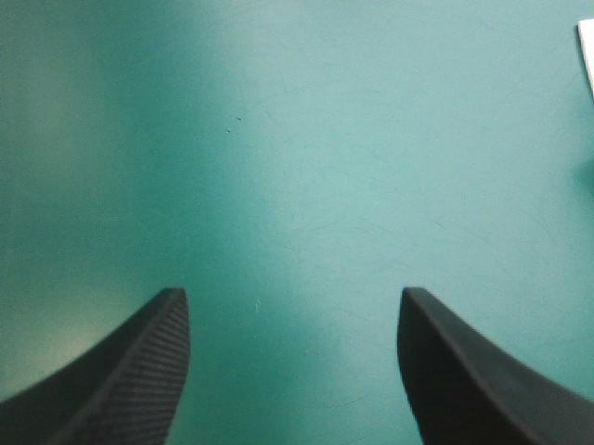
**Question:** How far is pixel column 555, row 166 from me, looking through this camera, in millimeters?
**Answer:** Approximately 359 millimeters.

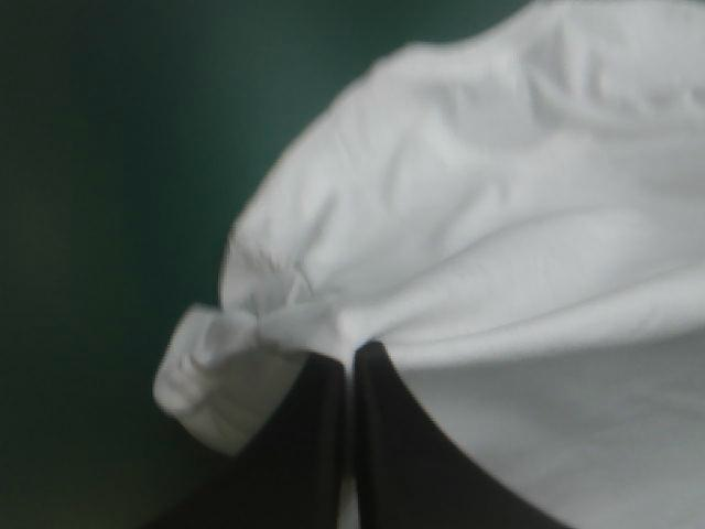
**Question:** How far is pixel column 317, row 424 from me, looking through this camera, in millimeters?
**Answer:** Approximately 83 millimeters.

